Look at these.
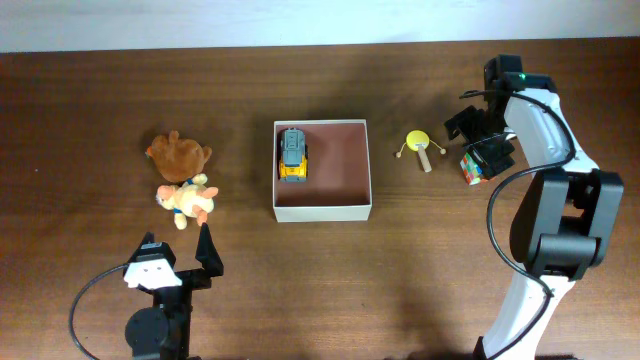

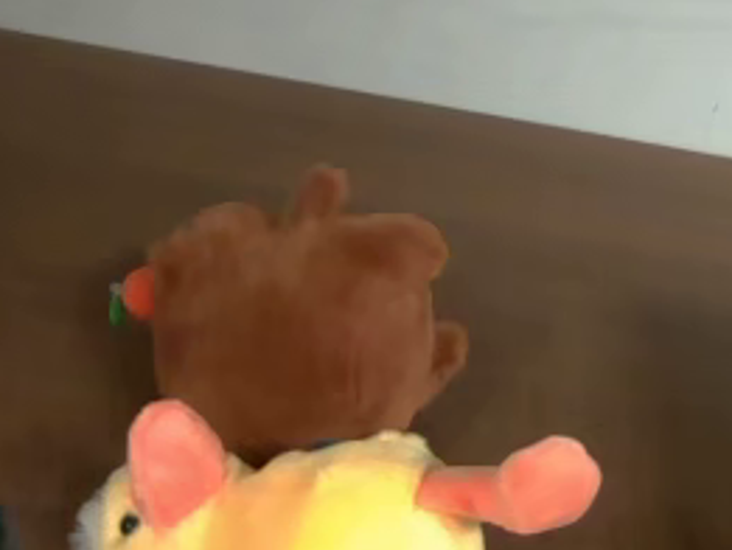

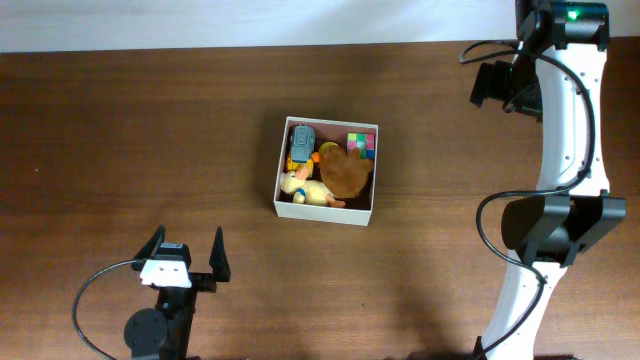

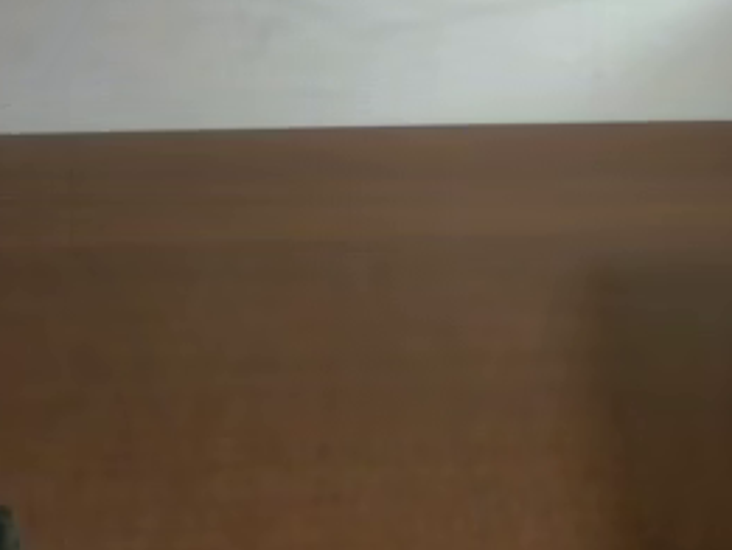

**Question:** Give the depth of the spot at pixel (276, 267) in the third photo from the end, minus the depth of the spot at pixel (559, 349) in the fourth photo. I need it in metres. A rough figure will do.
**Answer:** -0.10 m

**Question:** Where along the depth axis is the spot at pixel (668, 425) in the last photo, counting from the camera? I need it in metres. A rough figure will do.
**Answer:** 0.36 m

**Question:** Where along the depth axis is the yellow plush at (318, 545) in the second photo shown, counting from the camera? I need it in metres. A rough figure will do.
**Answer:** 0.23 m

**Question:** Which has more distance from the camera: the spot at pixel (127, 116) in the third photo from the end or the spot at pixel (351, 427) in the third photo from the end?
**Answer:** The spot at pixel (127, 116) in the third photo from the end

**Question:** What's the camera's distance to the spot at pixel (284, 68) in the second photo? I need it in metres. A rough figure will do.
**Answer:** 0.63 m

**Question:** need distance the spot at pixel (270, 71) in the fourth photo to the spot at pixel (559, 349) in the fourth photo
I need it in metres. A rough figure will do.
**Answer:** 0.30 m

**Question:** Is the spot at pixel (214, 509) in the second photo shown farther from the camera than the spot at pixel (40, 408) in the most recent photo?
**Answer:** No

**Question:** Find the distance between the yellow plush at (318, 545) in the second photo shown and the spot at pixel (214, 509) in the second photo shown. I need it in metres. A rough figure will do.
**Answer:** 0.04 m

